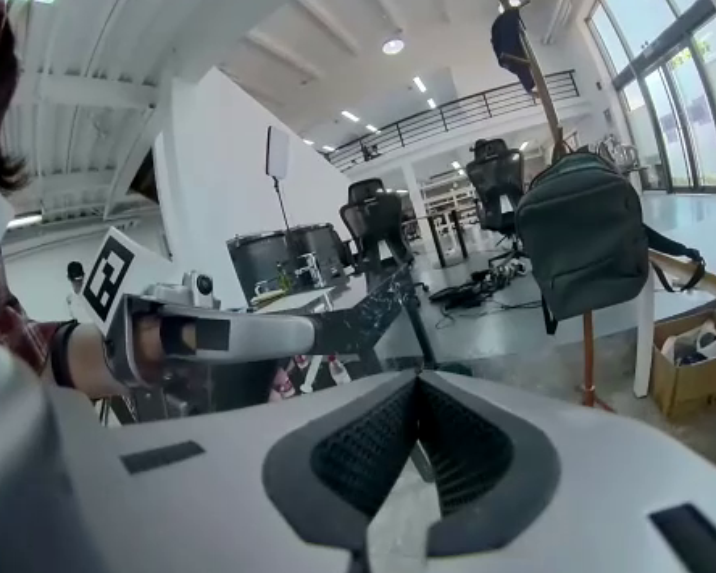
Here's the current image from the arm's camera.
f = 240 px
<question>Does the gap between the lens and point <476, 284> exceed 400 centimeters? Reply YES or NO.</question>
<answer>NO</answer>
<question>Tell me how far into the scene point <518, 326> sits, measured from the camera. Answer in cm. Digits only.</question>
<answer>117.7</answer>
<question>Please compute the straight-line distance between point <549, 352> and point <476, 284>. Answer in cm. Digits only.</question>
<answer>89.8</answer>
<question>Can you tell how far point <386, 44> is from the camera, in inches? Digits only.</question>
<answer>150.1</answer>
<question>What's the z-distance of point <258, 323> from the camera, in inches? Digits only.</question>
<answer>6.1</answer>
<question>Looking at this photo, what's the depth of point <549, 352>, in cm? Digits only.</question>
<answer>91.4</answer>
